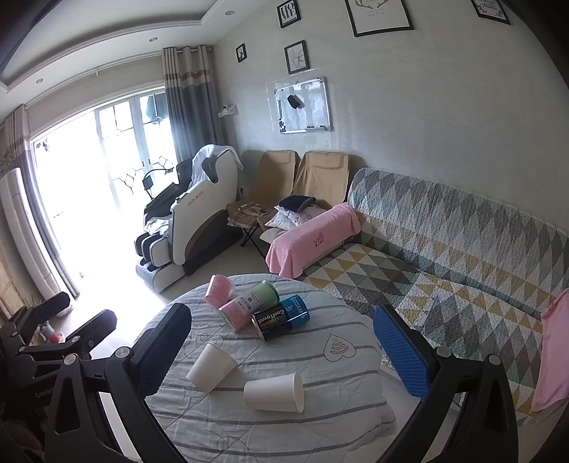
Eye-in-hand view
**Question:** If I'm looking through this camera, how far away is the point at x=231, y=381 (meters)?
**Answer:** 0.347 meters

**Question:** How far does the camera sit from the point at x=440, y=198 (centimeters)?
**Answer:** 91.7 centimeters

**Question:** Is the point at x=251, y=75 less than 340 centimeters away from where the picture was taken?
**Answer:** yep

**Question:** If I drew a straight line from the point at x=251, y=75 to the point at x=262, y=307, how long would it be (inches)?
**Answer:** 88.6 inches

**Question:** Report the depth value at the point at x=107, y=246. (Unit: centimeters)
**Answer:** 213.5 centimeters

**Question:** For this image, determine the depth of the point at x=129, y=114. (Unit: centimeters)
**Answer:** 184.0 centimeters

